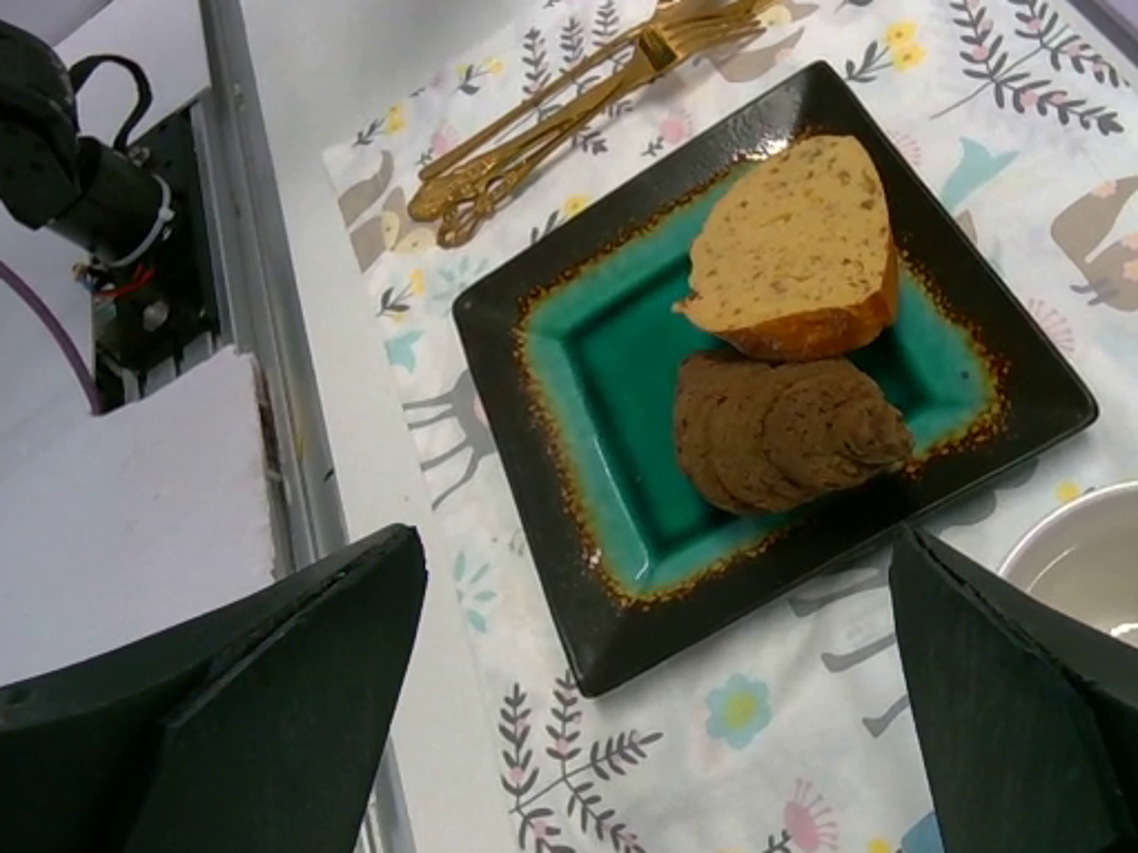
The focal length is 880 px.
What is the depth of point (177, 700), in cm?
7.3
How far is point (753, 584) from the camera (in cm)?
31.5
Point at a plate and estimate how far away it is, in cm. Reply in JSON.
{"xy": [575, 339], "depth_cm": 39.6}
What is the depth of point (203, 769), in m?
0.076
